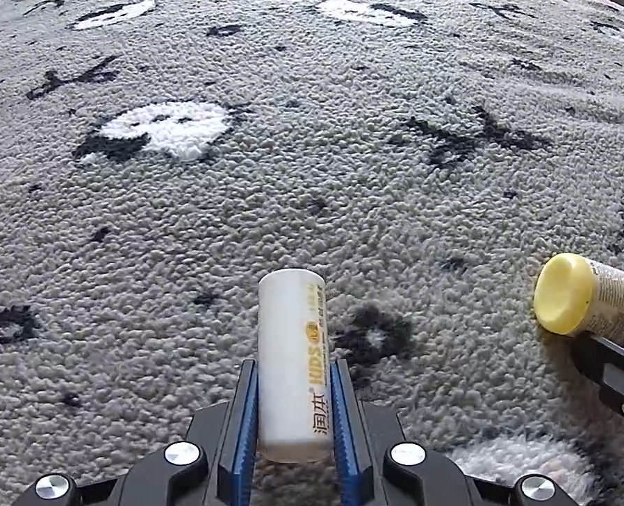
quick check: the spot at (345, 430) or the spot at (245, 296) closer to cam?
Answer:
In the depth comparison of the spot at (345, 430) and the spot at (245, 296), the closer one is the spot at (345, 430).
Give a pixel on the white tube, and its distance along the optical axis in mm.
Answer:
(294, 366), 104 mm
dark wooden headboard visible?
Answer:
No
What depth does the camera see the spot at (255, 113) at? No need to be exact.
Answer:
The z-distance from the camera to the spot at (255, 113) is 236 mm.
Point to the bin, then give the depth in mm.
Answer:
I'd need a view that shows the bin, and this one doesn't.
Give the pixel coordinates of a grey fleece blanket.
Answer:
(226, 207)
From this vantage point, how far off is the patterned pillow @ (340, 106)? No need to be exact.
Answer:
I don't see the patterned pillow anywhere in the frame.
